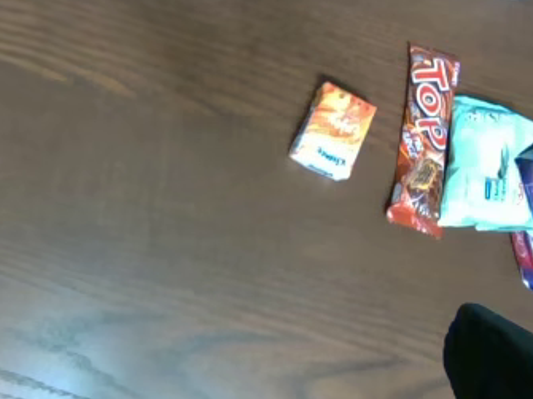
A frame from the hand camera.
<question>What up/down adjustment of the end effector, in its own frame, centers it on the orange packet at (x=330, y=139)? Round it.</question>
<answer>Go 12 centimeters down.</answer>
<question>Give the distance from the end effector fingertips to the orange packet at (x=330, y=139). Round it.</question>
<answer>Something like 38 centimeters.</answer>
